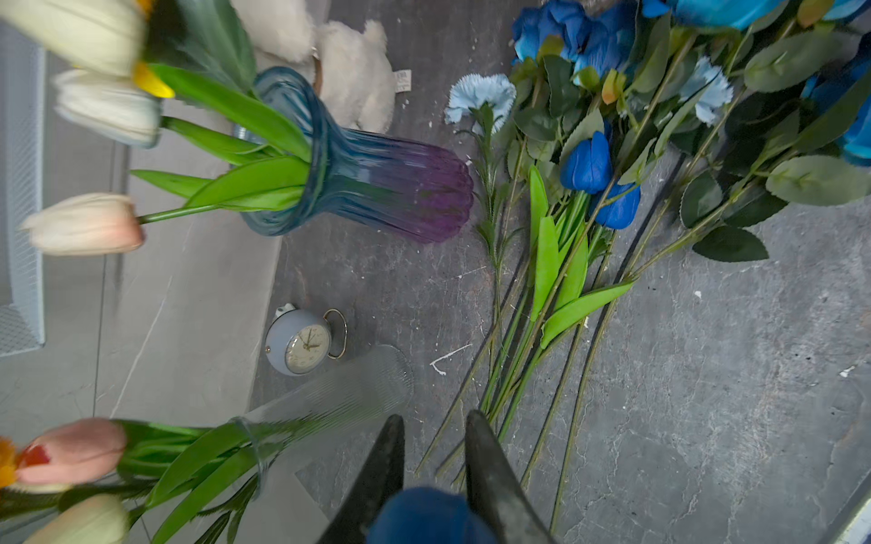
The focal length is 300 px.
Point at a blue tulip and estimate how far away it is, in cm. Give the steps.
Location: (585, 174)
Edges: (571, 153), (611, 175)
Span in the image = sqrt((611 - 571)**2 + (175 - 153)**2) = 46 px
Actual span ~ 3.5 cm
Distance = focal length * actual span / span in the image = 300 * 3.5 / 46 = 22.8 cm
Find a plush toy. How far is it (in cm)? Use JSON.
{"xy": [340, 57], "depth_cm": 34.6}
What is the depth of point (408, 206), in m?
0.286
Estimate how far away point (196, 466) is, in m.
0.226
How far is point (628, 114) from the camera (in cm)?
22.5
